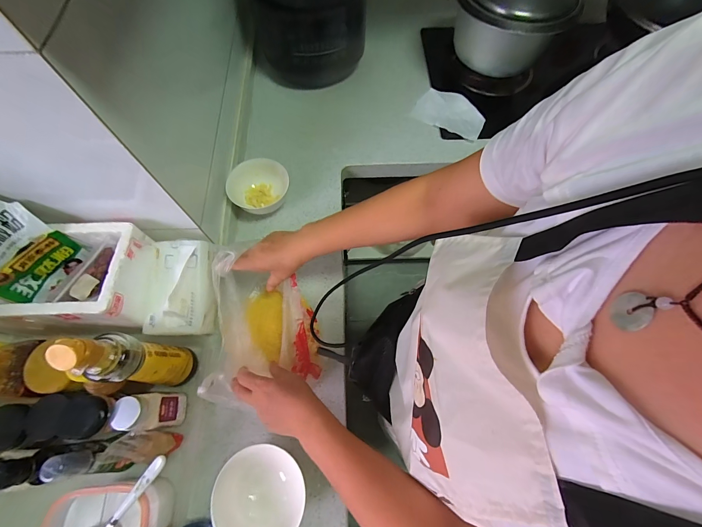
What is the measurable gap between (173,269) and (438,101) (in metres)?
0.73

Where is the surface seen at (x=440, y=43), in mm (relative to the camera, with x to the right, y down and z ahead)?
(274, -670, 943)

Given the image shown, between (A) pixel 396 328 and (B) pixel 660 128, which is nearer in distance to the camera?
(B) pixel 660 128

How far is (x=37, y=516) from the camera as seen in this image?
50.2cm

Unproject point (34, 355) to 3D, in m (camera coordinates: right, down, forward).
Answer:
(-0.459, 0.133, 0.448)

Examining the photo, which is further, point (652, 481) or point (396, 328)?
point (396, 328)

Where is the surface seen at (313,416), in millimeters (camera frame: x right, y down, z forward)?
(-48, 192, 388)

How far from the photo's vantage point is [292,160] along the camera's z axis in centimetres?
72.9

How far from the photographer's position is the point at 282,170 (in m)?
0.66

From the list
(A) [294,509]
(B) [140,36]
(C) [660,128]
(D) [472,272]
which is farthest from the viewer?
(B) [140,36]

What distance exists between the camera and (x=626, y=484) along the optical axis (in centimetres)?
14.7

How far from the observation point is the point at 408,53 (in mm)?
927

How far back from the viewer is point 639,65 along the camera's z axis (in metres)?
0.18

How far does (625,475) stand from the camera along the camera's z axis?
0.15 meters

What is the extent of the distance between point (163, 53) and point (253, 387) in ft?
2.62

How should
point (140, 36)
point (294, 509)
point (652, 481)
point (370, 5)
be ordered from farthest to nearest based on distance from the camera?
point (370, 5), point (140, 36), point (294, 509), point (652, 481)

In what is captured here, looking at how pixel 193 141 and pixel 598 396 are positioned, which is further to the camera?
pixel 193 141

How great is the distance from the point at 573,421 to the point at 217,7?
0.97 metres

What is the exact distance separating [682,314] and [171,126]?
39.70 inches

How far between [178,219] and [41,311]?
8.64 inches

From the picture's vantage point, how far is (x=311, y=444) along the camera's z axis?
37.3cm

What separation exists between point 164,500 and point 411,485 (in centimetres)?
37.7

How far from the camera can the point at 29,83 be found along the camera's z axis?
1.352ft
